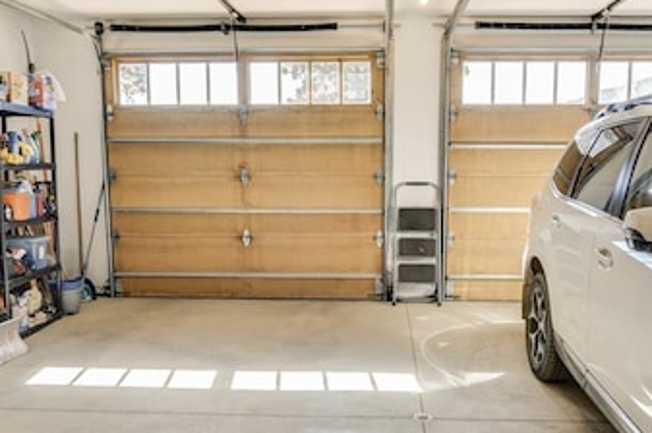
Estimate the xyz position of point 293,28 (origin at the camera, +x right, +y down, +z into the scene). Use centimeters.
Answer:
(-30, -183, 596)

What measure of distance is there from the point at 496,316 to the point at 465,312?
0.30 m

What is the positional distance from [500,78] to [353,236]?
85.3 inches

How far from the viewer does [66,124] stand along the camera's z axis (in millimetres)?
6336

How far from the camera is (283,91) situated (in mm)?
6165

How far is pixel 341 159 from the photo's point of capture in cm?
612

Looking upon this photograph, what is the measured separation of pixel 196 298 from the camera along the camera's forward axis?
628cm

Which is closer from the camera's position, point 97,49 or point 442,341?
point 442,341

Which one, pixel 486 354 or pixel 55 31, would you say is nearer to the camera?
pixel 486 354

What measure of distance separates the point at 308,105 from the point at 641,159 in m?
4.03

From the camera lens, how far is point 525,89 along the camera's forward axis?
19.4ft

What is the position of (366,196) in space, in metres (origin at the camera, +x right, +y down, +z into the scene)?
(0.43, -0.20, 6.13)

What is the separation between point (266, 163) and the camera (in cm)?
618

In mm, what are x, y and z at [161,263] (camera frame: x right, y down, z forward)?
(-1700, 507, 6365)

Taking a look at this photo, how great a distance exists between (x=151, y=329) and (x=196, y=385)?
59.0 inches

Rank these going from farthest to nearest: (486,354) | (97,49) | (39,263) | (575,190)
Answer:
(97,49)
(39,263)
(486,354)
(575,190)

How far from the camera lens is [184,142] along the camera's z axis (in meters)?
6.24

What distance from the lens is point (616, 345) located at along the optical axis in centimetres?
226

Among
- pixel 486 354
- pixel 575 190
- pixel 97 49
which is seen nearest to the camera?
pixel 575 190

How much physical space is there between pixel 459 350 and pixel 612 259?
2.16 meters

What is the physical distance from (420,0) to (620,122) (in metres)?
2.87

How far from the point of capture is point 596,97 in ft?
19.1

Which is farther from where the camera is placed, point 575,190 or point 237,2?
point 237,2
